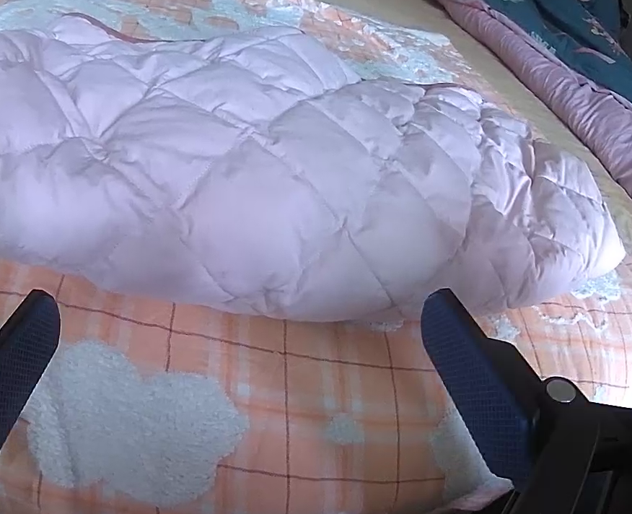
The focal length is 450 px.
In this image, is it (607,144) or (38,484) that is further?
(607,144)

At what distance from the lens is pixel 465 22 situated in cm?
111.5

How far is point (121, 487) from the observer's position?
7.99 inches

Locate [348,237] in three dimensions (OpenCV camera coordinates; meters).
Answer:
(0.018, -0.010, 0.242)

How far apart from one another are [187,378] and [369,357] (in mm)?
123

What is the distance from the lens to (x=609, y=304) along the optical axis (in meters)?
0.415

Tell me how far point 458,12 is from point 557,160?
1.003 m

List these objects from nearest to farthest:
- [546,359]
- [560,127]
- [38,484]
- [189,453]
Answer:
[38,484]
[189,453]
[546,359]
[560,127]

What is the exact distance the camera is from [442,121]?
0.364 metres

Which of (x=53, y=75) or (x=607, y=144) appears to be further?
(x=607, y=144)

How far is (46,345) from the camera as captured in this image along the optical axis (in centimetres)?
9.3

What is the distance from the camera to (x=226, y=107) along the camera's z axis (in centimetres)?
25.1

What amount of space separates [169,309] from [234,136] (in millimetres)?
117

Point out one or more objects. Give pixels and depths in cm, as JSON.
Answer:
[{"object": "pink quilted puffer coat", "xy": [238, 160], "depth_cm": 22.6}, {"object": "orange checked blanket", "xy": [130, 408], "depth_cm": 22.5}]

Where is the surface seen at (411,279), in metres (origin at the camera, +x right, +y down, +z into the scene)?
(0.058, 0.015, 0.265)

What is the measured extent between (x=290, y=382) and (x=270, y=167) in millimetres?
135

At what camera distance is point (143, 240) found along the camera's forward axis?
20.0cm

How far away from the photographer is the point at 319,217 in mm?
234
